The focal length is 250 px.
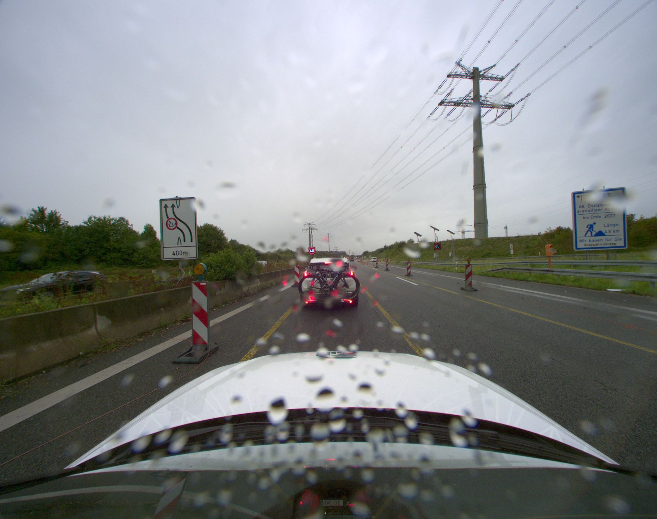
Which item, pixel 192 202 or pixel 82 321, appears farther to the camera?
pixel 192 202

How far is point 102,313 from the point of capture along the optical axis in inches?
175

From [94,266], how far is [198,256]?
179 ft

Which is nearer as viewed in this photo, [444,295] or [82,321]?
[82,321]

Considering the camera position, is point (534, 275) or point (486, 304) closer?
point (486, 304)

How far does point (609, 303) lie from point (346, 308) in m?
7.88

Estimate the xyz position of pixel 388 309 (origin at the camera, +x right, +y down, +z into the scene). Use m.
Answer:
(1.63, 1.49, 7.27)

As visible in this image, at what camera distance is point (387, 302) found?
832cm

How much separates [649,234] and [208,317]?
63651mm

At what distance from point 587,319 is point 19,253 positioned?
6530cm

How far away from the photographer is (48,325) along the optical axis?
3.64m

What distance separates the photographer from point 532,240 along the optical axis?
53.3 meters

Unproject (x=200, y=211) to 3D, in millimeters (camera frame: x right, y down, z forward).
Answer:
(-4393, -1513, 8169)

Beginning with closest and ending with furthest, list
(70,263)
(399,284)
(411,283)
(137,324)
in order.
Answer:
(137,324) → (399,284) → (411,283) → (70,263)

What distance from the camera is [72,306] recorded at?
403 cm

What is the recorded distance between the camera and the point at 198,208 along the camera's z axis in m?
8.15

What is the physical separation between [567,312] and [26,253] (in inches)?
2500

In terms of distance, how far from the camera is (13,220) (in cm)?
4327

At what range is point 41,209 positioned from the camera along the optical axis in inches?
1875

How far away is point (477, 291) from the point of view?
10.7m

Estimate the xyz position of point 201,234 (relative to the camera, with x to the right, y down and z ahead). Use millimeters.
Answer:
(-4426, -796, 8255)

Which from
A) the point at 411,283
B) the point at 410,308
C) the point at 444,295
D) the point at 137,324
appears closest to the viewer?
the point at 137,324

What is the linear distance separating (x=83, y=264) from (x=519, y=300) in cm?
6509
